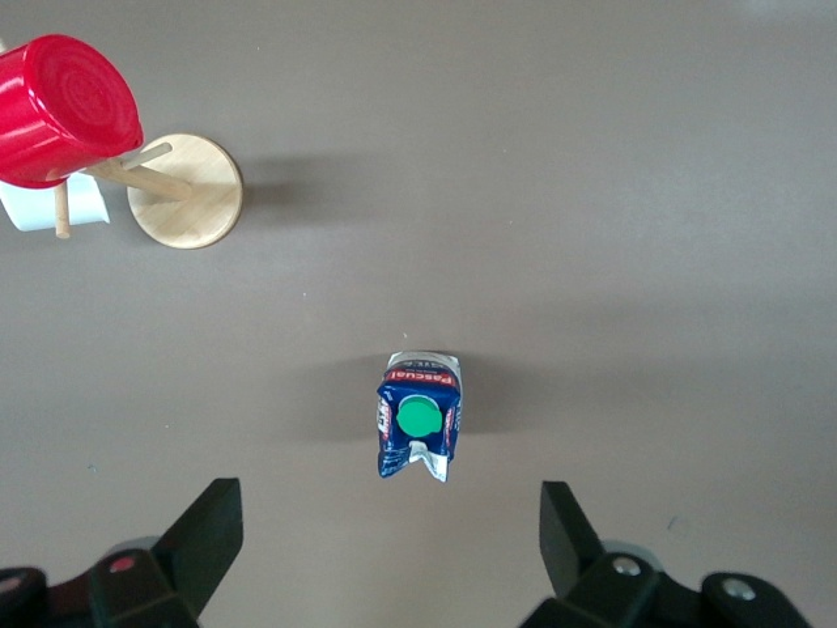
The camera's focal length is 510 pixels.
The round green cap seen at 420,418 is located 23.6 cm from the end effector's fingertips.
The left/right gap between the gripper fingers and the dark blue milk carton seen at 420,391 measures 0.8 cm to the right.
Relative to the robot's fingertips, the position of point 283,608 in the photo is lower.
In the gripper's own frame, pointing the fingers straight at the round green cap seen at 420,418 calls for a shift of 0.8 cm to the right and 3.6 cm down.
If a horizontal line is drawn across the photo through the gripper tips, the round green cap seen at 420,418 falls above it.
